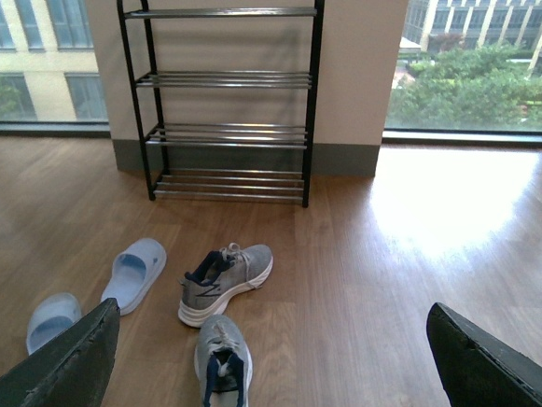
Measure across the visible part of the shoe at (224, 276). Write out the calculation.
Real size ≈ 23.8 cm
Opposite edges: (179, 308), (267, 247)
Size in the image = √((267 − 179)² + (308 − 247)²) = 107 px
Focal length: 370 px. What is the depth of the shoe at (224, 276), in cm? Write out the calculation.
Depth = focal length × real size / size in the image = 370 × 23.8 / 107 = 82.3 cm
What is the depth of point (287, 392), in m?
0.64
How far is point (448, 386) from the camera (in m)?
0.09
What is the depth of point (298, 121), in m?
1.26
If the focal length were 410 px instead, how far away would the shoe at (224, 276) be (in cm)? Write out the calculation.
Depth = focal length × real size / size in the image = 410 × 23.8 / 107 = 91.2 cm
